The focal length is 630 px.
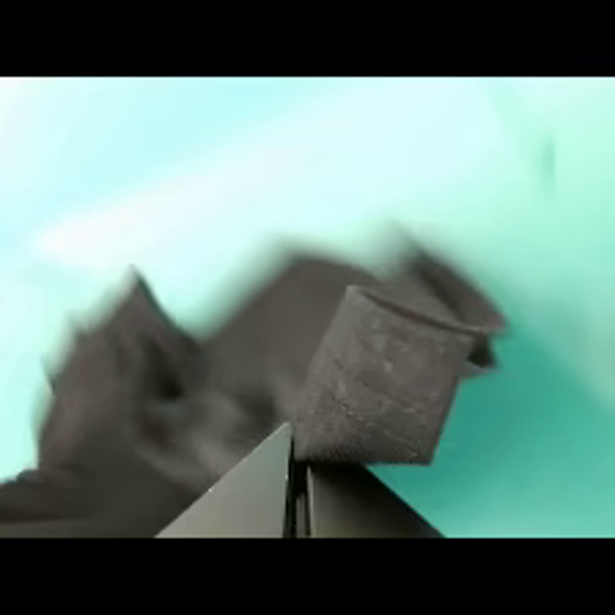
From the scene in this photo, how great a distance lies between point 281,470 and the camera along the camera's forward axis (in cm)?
13.8
